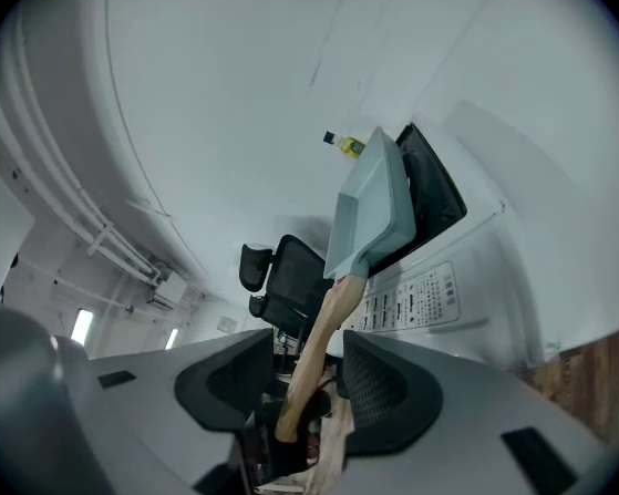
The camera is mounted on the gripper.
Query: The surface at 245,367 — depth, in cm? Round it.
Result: Approximately 7 centimetres
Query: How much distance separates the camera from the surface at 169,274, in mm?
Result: Approximately 2970 millimetres
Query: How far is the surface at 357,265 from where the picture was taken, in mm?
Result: Approximately 170 millimetres
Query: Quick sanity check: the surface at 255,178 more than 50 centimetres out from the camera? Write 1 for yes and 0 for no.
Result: 1
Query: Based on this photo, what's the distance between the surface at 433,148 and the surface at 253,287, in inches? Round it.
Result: Approximately 46 inches
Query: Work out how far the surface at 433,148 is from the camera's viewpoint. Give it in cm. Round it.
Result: Approximately 14 centimetres
